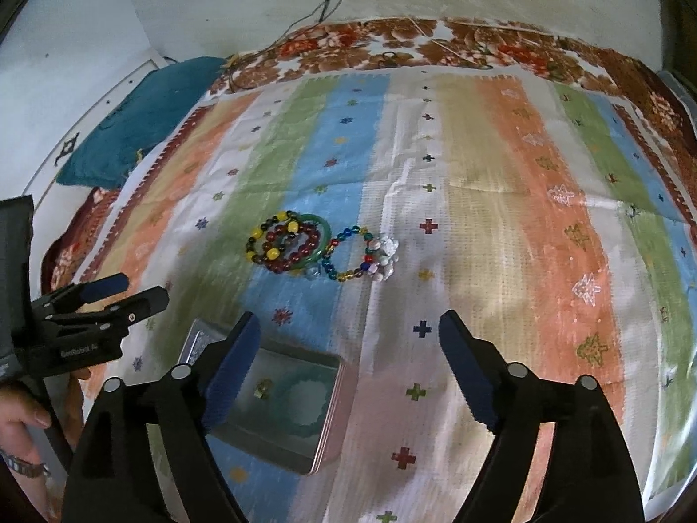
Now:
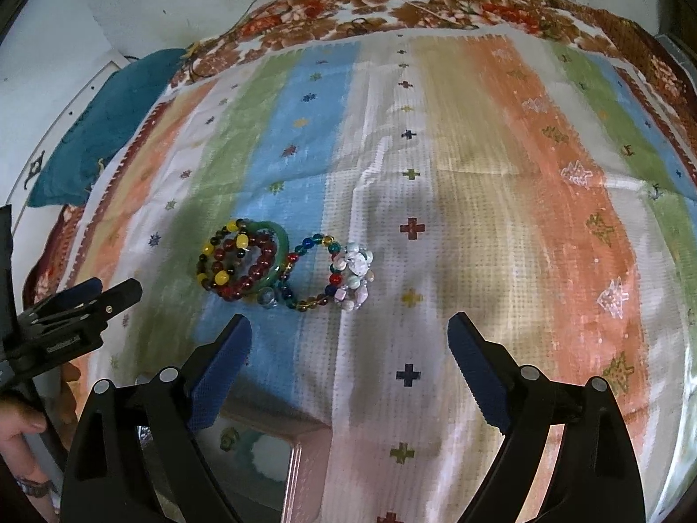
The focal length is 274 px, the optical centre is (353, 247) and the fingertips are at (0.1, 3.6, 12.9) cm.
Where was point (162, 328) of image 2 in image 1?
[207, 294]
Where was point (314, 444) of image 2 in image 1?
[343, 387]
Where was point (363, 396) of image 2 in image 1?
[386, 345]
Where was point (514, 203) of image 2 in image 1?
[507, 213]
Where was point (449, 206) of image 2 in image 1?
[457, 212]
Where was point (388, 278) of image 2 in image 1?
[409, 260]
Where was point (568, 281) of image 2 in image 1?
[547, 272]
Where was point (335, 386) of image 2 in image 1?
[364, 338]
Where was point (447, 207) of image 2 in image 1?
[455, 212]
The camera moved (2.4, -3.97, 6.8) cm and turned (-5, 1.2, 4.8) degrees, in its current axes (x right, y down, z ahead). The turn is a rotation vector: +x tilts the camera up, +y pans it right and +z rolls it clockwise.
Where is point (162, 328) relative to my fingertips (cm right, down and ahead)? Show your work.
Same point in image 1: (207, 294)
Lens distortion: too large to triangulate
Depth by eye ≈ 23.1 cm
Right of the camera ≈ -20.5 cm
Down from the camera ≈ 8.7 cm
From the fingertips = (right, down, depth) − fingertips = (-20.5, 8.7, 23.1) − (0.1, 3.6, 12.9) = (-20.6, 5.1, 10.2) cm
Between the fingers? no
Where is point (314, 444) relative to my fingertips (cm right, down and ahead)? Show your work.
Same point in image 1: (343, 387)
Lens distortion: too large to triangulate
Depth by eye ≈ 13.2 cm
Right of the camera ≈ -2.4 cm
Down from the camera ≈ 11.8 cm
From the fingertips = (right, down, depth) − fingertips = (-2.4, 11.8, 13.2) − (0.1, 3.6, 12.9) = (-2.5, 8.2, 0.3) cm
Between the fingers? no
